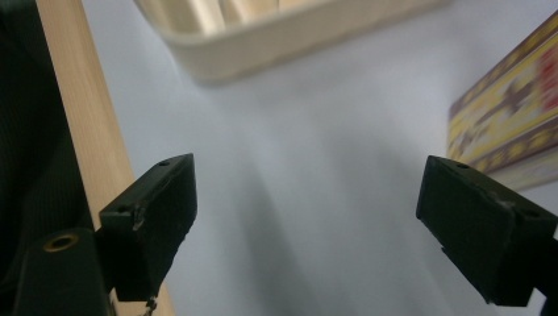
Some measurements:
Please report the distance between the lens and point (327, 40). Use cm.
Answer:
18.3 centimetres
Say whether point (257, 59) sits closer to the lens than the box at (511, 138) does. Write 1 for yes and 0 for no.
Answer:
0
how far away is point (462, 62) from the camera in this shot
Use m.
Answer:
0.201 metres
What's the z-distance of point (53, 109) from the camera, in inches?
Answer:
8.6 inches
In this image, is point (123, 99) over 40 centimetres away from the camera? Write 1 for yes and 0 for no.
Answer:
0
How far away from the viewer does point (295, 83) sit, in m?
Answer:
0.192 metres
